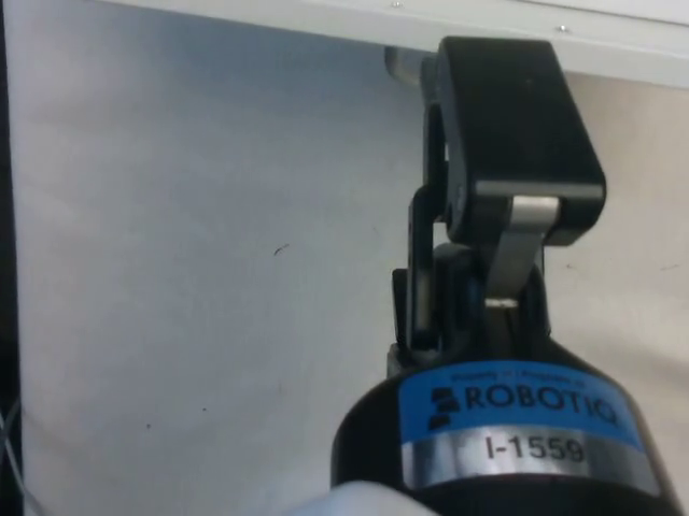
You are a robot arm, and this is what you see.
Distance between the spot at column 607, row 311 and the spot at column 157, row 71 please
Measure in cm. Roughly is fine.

Between the spot at column 607, row 311 and the spot at column 157, row 71, the distance is 39 centimeters.

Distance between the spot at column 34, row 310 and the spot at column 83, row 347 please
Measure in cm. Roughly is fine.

Between the spot at column 34, row 310 and the spot at column 83, row 347, the distance is 5 centimeters.

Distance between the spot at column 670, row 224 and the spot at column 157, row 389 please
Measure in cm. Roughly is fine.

Between the spot at column 670, row 224 and the spot at column 157, row 389, the distance is 44 centimeters.

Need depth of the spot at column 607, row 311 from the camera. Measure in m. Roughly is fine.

The spot at column 607, row 311 appears at a camera distance of 0.51 meters.

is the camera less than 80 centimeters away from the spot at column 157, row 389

yes

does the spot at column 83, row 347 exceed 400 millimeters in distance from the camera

yes

